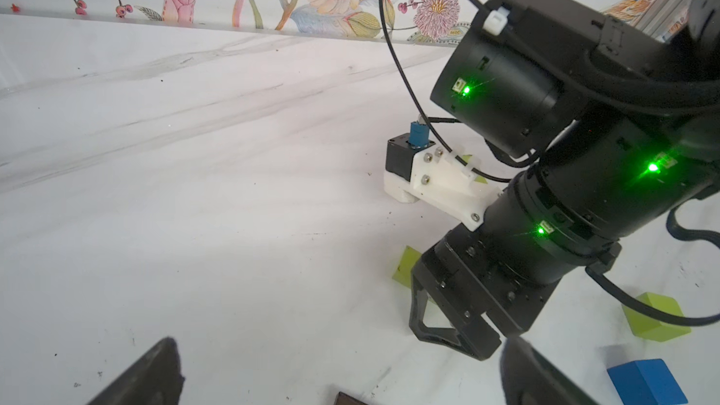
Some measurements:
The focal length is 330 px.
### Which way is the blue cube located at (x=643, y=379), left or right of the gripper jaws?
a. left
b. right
b

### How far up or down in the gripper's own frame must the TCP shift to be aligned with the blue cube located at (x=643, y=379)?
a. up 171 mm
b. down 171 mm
b

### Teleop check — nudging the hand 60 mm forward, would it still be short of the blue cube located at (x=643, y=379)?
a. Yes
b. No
a

